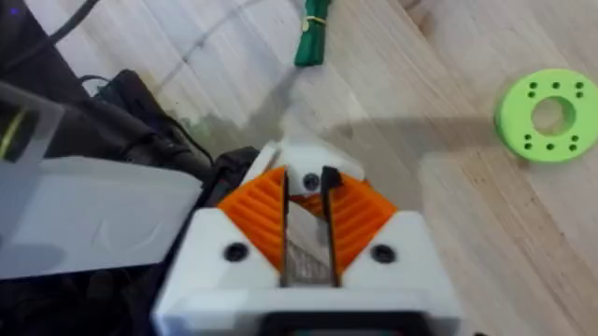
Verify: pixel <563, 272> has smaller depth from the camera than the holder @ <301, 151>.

no

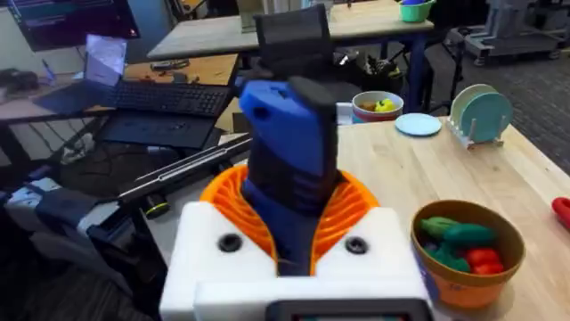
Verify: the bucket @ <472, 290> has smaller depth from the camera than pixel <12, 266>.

yes

